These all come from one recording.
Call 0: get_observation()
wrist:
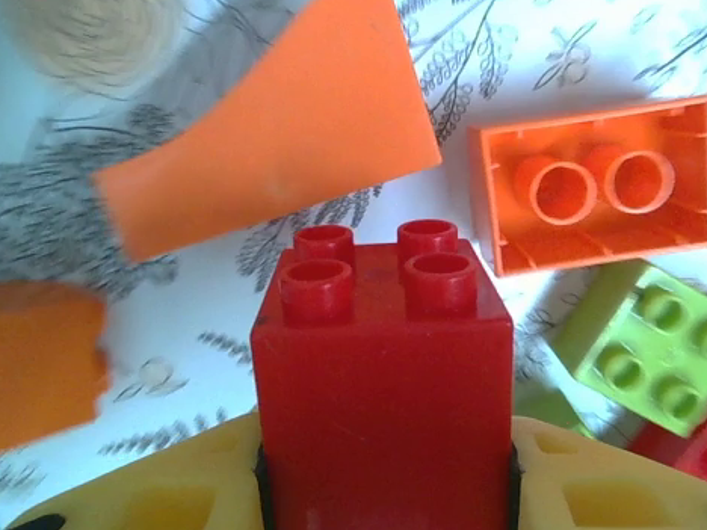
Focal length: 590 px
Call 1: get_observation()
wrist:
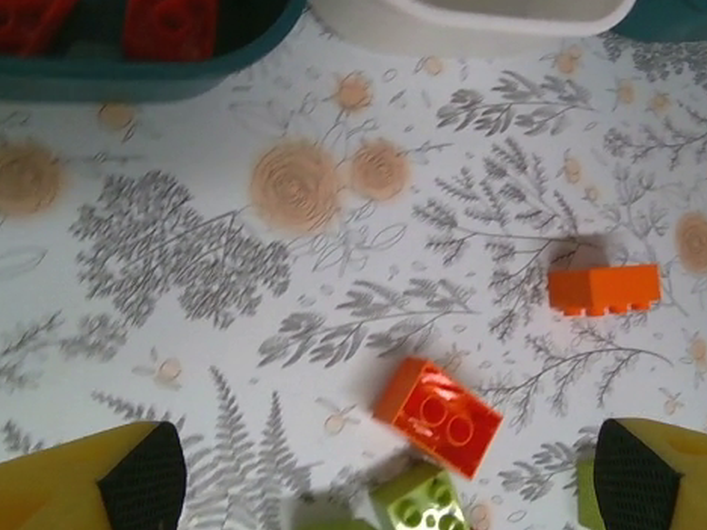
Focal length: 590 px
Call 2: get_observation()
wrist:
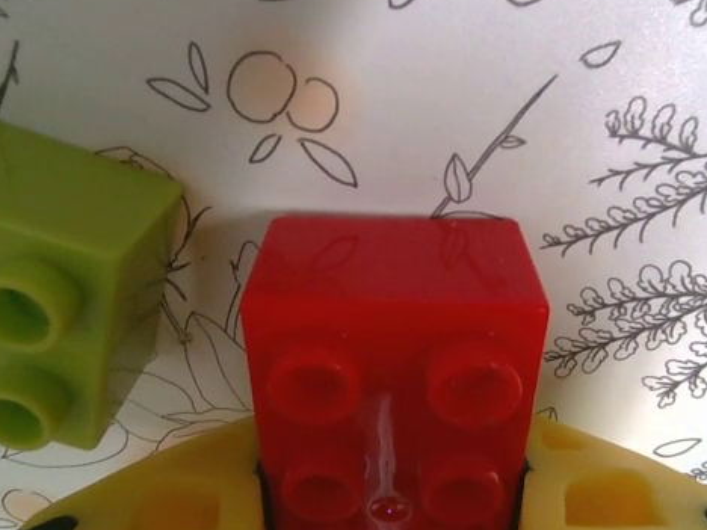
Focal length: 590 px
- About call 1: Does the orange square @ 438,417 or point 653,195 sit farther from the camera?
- point 653,195
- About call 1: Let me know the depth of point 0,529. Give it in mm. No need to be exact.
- roughly 73 mm
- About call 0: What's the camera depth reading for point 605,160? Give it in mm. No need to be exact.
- roughly 119 mm
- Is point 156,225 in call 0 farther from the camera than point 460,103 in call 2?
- yes
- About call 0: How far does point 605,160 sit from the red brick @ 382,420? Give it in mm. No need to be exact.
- roughly 78 mm
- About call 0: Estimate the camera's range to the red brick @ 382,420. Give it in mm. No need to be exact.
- roughly 74 mm
